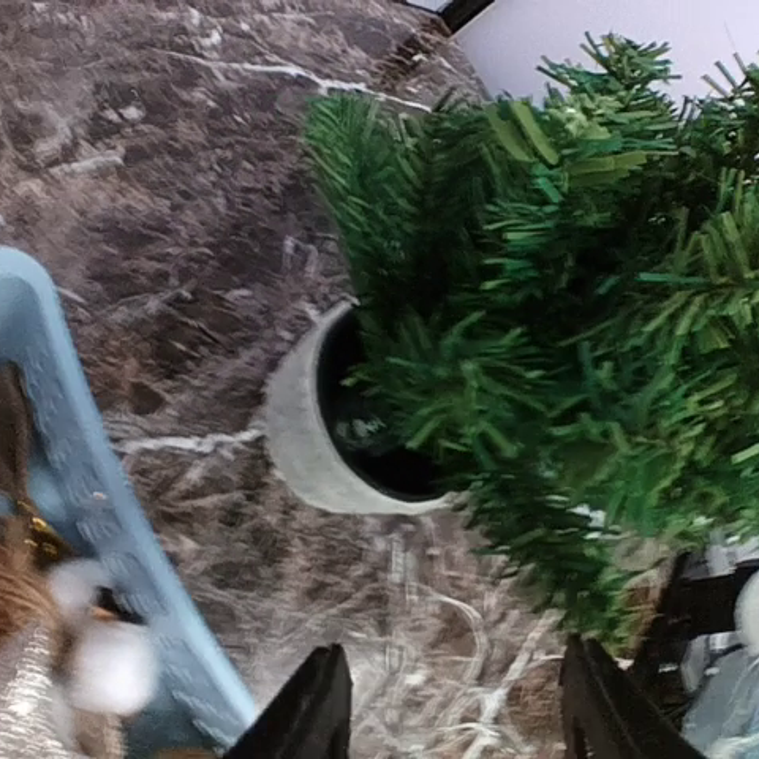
Along the gripper's pointing direction, how far is the fingertip plane from the blue basket at (5, 307)? 68 mm
Along the tool's pointing axis, how far past the tip is the pot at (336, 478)? 120 mm
What's the lateral misalignment of the pot relative to the jaws? left: 47 mm
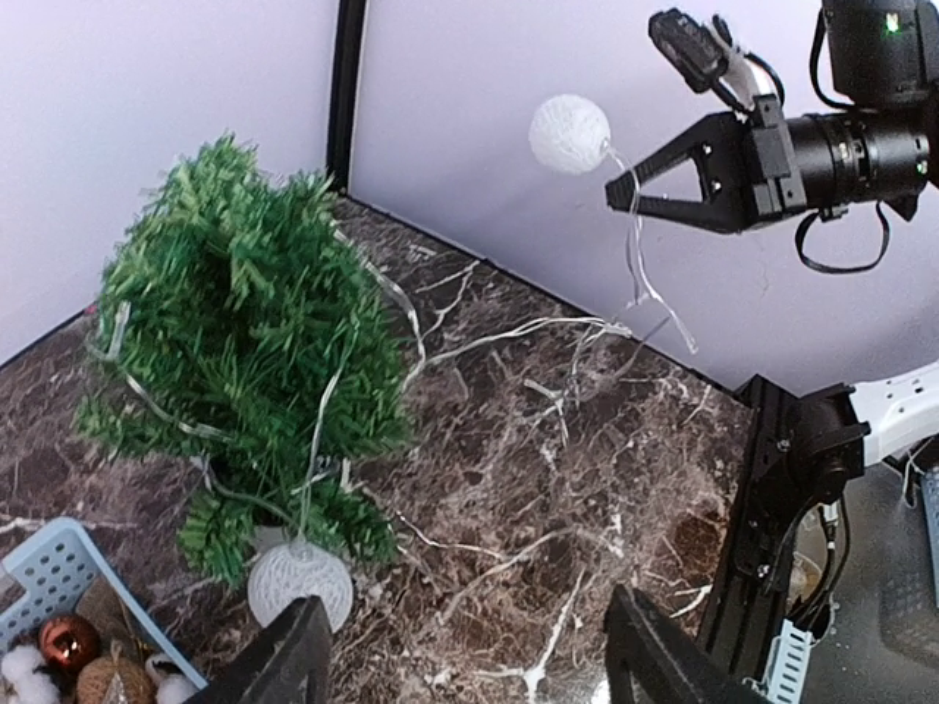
Along the gripper's pointing direction, how far is the fingertip plane from the tan twine ball at (112, 681)? 42 mm
Along the tool's pointing axis, how far past the tip is the blue basket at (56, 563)? 99 mm
What's the lateral misalignment of the white woven ball at (568, 135) relative to the jaws? right: 59 mm
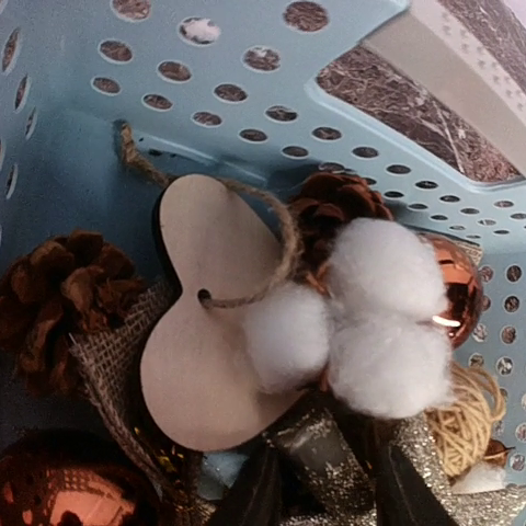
What's the lateral misalignment of the pine cone at (77, 285) relative to the jaws? left: 52 mm
